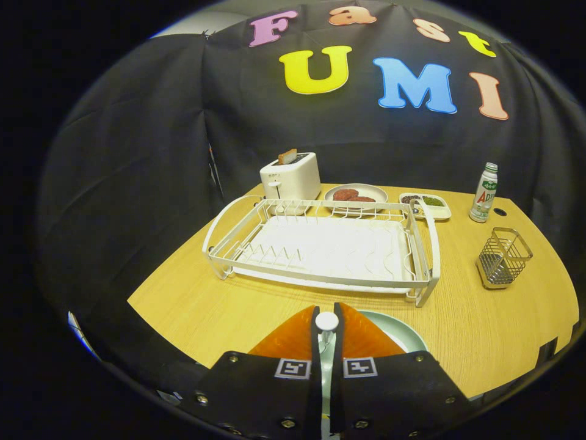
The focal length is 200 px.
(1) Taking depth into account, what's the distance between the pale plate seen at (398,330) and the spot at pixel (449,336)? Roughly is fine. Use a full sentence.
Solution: A string stretched from the pale plate seen at (398,330) to the spot at pixel (449,336) would measure 9 cm.
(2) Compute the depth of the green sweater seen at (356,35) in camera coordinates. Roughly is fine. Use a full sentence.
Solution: This image doesn't seem to have a green sweater in it.
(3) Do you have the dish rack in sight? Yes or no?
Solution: yes
